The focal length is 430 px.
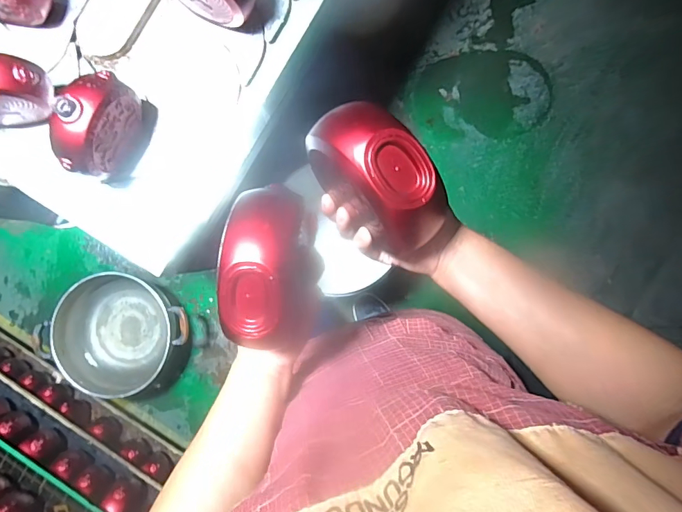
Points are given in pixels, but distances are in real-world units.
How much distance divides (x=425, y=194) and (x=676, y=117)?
1348 mm

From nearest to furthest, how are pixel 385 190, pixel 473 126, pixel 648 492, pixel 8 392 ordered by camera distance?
pixel 648 492, pixel 385 190, pixel 8 392, pixel 473 126

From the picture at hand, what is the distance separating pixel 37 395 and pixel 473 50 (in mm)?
1512

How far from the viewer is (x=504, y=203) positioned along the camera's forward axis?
1271 mm

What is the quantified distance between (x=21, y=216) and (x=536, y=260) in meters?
1.249

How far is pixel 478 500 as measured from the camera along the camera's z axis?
0.181 m

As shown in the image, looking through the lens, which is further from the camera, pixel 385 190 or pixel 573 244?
pixel 573 244

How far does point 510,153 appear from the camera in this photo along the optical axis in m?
1.272

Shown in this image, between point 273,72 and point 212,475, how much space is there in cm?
52.7

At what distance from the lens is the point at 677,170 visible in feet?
4.202

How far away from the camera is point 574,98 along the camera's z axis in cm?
127.9

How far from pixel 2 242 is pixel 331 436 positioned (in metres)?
1.373

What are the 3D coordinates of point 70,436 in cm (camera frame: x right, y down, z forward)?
(-64.5, 42.6, 96.2)

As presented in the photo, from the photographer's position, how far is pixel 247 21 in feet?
1.951

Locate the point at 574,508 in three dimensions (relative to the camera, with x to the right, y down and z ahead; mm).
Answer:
(81, 89, 171)

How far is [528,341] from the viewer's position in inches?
14.81

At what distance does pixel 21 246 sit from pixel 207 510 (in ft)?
4.103

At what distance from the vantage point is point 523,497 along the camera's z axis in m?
0.179

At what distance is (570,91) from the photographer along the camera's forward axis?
127.7 centimetres

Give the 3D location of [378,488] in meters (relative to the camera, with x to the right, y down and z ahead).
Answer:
(0.018, 0.124, 0.242)

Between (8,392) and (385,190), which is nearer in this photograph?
(385,190)

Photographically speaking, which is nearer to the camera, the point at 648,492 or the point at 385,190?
the point at 648,492

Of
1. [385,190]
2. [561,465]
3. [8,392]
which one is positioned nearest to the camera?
[561,465]
